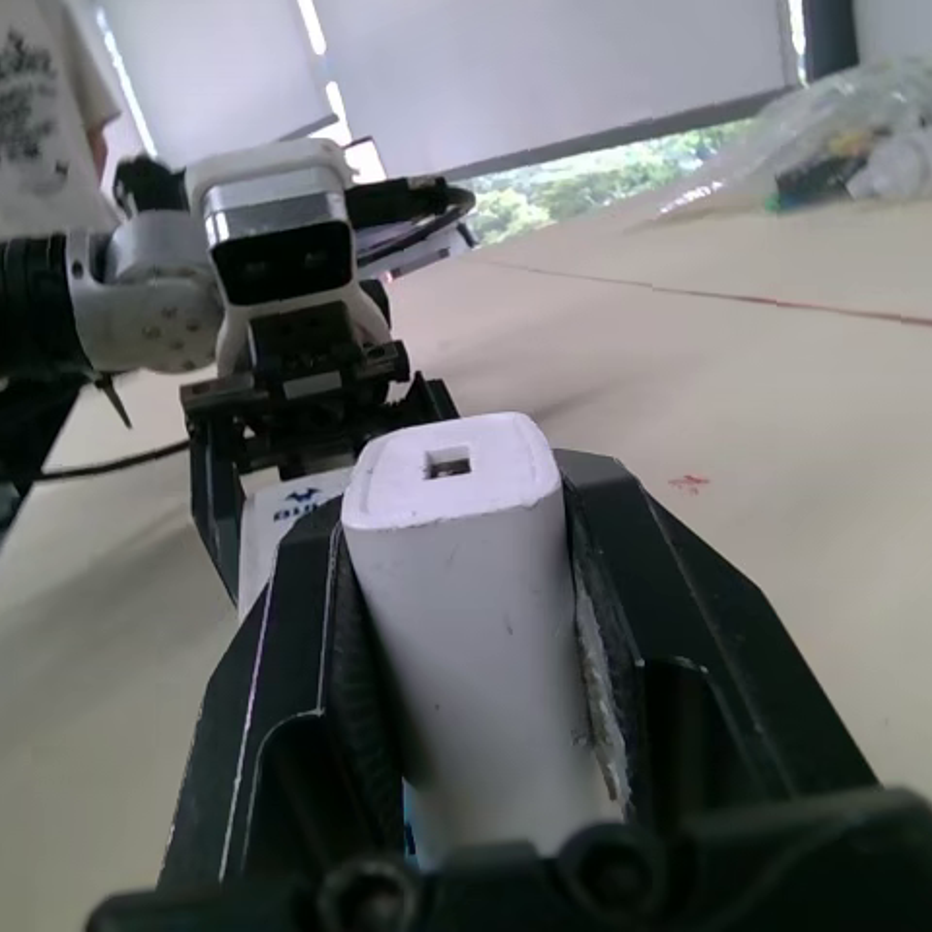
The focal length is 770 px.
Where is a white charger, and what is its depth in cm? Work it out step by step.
Position in the image: (466, 585)
Endpoints: (386, 654), (573, 622)
Size in the image = sqrt((573 - 386)^2 + (654 - 622)^2) = 190 px
Real size: about 1.9 cm
Distance = focal length * real size / size in the image = 770 * 1.9 / 190 = 7.7 cm
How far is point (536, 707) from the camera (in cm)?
7.6
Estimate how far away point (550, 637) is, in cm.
7.6
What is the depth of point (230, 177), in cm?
21.6
